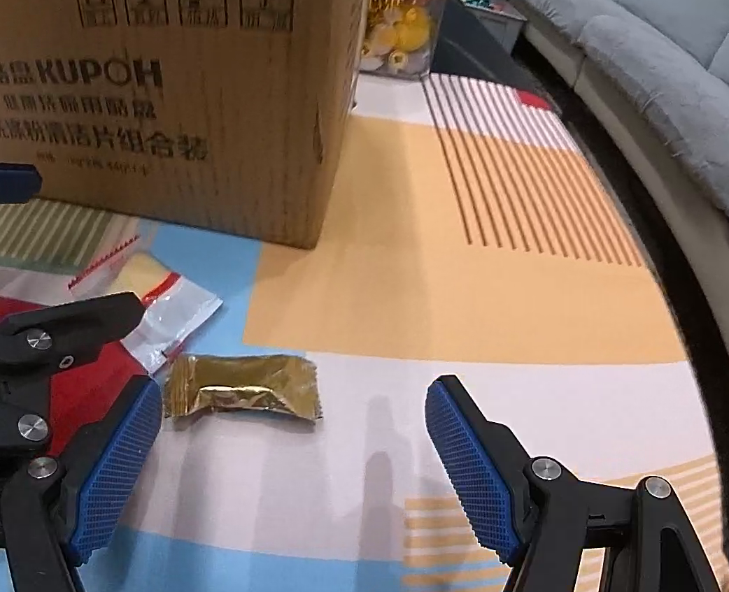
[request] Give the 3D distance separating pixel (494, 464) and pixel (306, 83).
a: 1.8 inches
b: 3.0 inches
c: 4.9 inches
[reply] c
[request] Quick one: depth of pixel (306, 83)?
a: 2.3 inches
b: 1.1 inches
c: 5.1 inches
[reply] c
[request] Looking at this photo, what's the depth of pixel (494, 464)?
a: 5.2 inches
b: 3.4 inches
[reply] b
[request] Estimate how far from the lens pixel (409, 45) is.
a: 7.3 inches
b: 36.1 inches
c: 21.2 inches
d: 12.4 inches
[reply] d
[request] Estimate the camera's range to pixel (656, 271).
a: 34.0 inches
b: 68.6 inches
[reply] a
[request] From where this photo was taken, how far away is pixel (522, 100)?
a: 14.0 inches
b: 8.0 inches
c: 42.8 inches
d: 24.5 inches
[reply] a
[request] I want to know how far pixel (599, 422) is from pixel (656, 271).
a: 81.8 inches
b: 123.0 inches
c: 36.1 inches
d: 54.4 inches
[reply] c
